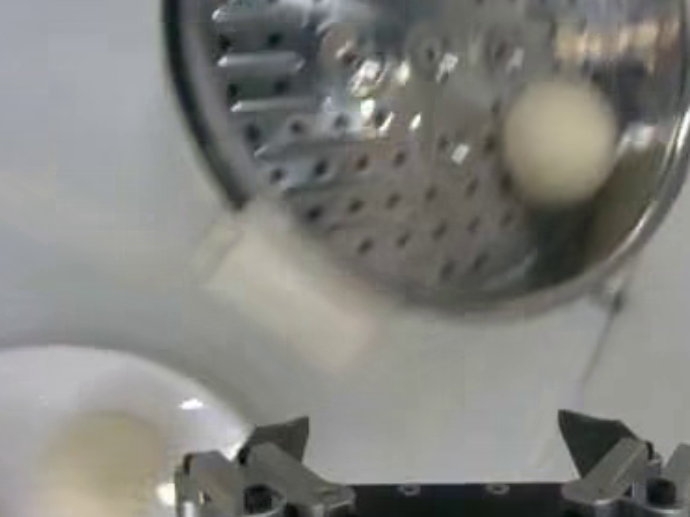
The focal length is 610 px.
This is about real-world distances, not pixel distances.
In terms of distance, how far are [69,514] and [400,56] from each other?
0.370m

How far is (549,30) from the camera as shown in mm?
383

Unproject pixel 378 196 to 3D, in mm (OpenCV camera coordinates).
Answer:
(20, -35, 351)

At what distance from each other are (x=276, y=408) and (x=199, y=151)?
24.8 centimetres

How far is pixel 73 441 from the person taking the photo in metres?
0.428

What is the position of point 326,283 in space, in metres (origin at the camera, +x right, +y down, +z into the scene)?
(-0.008, 0.012, 0.281)

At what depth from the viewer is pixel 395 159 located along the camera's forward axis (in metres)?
0.354

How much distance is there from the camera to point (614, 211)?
0.345m

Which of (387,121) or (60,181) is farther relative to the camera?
(60,181)

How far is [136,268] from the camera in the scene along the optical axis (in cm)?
44.8

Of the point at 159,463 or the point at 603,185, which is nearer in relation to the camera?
the point at 603,185

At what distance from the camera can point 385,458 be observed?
506 millimetres

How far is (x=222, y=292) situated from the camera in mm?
274

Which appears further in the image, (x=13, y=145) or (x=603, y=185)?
(x=13, y=145)

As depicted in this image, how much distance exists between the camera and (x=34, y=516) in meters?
0.422

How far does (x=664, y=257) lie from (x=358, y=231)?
1.246 feet

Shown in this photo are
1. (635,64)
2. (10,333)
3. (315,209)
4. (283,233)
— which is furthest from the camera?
(10,333)

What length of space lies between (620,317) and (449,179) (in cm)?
31.9

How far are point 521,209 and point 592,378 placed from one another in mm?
276

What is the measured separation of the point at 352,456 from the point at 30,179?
12.16 inches

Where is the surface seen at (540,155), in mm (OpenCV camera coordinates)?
(119, -63, 367)

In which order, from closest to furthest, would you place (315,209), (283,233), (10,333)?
1. (283,233)
2. (315,209)
3. (10,333)

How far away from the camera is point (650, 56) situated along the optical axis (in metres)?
0.369
